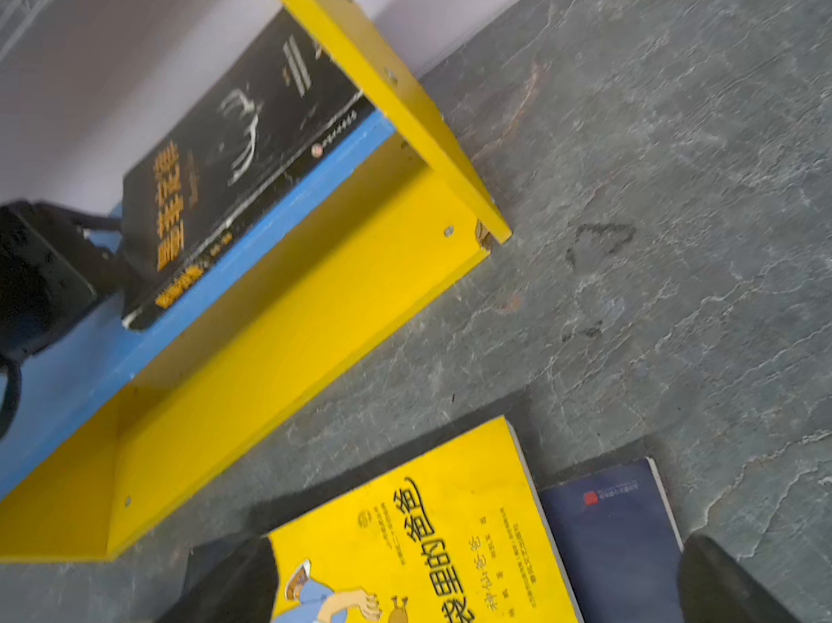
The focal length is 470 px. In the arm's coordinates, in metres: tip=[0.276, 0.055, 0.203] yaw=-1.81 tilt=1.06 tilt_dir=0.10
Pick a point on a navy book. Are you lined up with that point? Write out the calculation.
Navy book: pixel (610, 517)
Going straight down, the gripper lands at: (666, 565)
Error right in the picture ≈ -0.021 m
Error up in the picture ≈ 0.022 m
Picture right, in the arm's axes = (cos(yaw), sin(yaw)) = (cos(-1.81), sin(-1.81)) = (-0.237, -0.972)
Picture up, in the arm's axes = (-sin(yaw), cos(yaw)) = (0.972, -0.237)
Move = error right × picture right + error up × picture up = -0.021 × (-0.237, -0.972) + 0.022 × (0.972, -0.237) = (0.026, 0.015) m
Target = tip + move = (0.276, 0.055) + (0.026, 0.015) = (0.302, 0.070) m
Distance to move = √(0.026² + 0.015²) = 0.030 m
Lined up (within 0.02 m)? 0.030 ≥ 0.02, so no
